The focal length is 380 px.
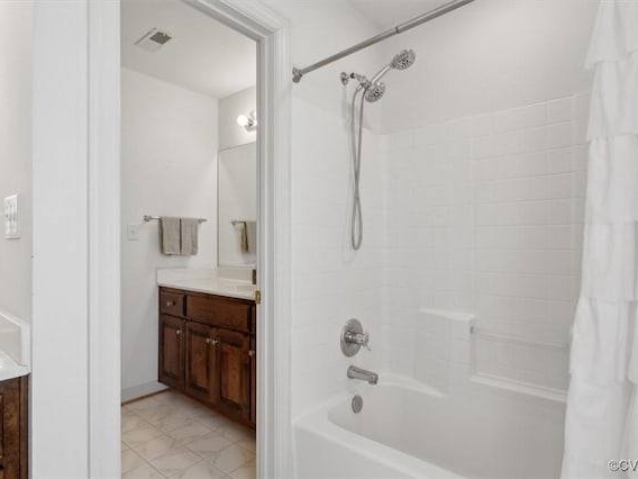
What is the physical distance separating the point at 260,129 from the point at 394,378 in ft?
4.70

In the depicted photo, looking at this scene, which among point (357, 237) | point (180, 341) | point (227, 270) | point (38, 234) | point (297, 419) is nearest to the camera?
point (38, 234)

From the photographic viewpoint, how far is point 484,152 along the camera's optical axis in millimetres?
1821

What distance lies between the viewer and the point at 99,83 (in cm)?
107

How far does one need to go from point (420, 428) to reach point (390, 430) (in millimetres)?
147

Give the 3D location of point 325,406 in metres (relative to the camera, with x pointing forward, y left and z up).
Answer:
(1.72, -0.03, -0.74)

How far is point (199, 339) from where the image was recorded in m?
2.64

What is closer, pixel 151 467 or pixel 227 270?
pixel 151 467

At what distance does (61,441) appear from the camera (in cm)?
100

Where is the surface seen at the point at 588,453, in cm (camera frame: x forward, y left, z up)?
(106, -74, -59)

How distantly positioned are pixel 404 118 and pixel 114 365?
1.78 m

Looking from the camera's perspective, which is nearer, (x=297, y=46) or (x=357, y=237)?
(x=297, y=46)

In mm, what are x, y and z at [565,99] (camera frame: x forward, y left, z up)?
(1609, -1031, 585)

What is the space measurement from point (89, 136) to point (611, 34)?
1.48m

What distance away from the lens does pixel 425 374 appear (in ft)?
6.48

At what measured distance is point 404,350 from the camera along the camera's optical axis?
2.07 metres

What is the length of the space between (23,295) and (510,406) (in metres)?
1.84

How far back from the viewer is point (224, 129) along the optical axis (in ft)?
11.4

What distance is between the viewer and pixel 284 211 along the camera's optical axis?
1.58 metres

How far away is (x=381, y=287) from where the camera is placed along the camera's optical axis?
84.4 inches

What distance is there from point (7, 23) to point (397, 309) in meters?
1.97

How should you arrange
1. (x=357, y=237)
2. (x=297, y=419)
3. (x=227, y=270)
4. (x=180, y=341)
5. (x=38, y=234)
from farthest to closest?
(x=227, y=270), (x=180, y=341), (x=357, y=237), (x=297, y=419), (x=38, y=234)

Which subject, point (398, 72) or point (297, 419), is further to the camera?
point (398, 72)
